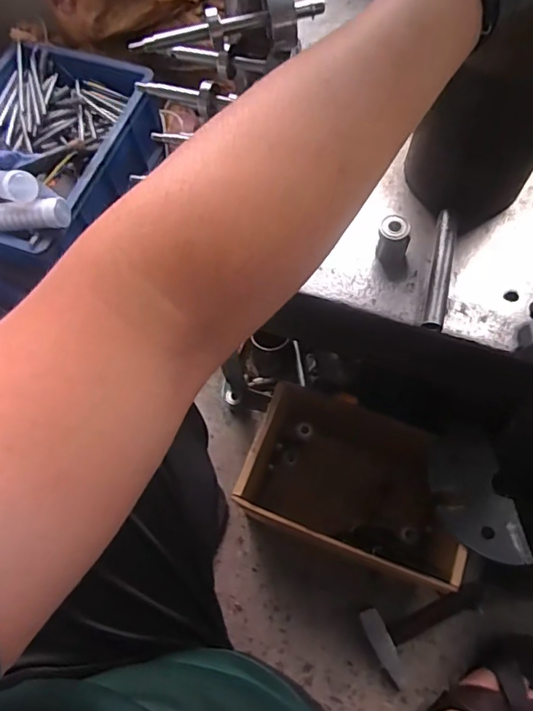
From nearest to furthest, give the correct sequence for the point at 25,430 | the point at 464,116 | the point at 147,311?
the point at 25,430
the point at 147,311
the point at 464,116

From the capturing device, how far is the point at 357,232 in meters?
0.564

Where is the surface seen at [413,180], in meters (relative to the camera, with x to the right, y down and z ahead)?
(0.166, -0.198, 0.571)

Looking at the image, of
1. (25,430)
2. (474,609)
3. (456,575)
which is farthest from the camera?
(474,609)

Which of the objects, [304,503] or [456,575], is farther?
[304,503]

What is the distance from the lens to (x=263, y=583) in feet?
2.800

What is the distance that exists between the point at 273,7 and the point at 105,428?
0.370 metres

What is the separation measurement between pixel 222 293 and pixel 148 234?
4.0cm

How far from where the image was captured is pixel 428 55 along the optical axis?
260mm

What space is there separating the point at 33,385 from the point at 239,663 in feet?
1.259

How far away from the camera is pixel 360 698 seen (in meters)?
0.781

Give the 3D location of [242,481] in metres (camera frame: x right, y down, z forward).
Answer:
(-0.034, 0.178, 0.714)

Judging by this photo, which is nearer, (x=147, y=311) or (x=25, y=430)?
(x=25, y=430)

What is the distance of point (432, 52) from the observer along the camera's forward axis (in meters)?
0.262

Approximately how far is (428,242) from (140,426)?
434mm

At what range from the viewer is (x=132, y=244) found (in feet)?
0.667

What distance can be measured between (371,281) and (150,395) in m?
0.370

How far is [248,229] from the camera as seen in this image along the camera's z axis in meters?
0.216

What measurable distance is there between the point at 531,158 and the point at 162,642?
0.584 metres

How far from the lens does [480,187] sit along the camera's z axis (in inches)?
19.64

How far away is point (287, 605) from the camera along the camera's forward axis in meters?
0.829

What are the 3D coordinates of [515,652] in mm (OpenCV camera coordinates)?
(386, 459, 781)

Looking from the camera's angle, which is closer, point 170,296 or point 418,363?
point 170,296
